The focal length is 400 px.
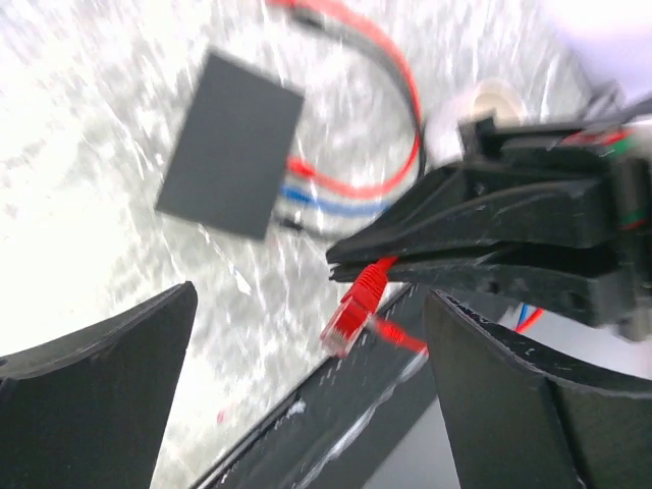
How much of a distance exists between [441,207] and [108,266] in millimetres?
292

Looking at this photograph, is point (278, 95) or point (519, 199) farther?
point (278, 95)

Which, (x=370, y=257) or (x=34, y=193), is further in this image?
(x=34, y=193)

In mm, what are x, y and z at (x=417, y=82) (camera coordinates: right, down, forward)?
(114, -204, 490)

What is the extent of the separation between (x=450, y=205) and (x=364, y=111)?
305mm

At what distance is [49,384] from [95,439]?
2.2 centimetres

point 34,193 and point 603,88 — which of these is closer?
point 34,193

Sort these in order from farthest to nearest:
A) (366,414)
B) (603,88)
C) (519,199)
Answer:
1. (603,88)
2. (366,414)
3. (519,199)

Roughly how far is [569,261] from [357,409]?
1.098 ft

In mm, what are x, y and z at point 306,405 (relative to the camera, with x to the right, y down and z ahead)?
(-19, 161, 403)

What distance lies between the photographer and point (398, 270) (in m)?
0.18

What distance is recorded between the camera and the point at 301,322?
0.41 m

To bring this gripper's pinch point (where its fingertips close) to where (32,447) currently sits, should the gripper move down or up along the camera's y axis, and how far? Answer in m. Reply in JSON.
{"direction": "down", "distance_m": 0.017}

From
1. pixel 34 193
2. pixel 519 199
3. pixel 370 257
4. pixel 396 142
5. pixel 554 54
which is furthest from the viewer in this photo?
pixel 554 54

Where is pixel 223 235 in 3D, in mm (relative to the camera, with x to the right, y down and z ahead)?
(-98, -11, 385)

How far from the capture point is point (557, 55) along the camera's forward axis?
0.60 meters

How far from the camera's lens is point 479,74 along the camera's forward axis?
0.53 metres

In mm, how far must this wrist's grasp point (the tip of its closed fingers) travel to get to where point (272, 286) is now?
256

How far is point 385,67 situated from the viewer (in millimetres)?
474

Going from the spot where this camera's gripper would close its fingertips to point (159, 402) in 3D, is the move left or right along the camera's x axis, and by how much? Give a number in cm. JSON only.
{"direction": "left", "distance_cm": 4.3}

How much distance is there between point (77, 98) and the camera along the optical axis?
34.6 cm

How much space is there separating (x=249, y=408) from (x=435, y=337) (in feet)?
0.99

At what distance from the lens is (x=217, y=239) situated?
38.3 cm

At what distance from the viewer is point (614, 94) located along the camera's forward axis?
2.106ft

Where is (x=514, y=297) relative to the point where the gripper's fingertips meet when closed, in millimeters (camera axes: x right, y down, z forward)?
(81, 3, 8)

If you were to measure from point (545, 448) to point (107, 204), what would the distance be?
1.213 ft

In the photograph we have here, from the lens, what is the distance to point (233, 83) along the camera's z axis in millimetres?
375
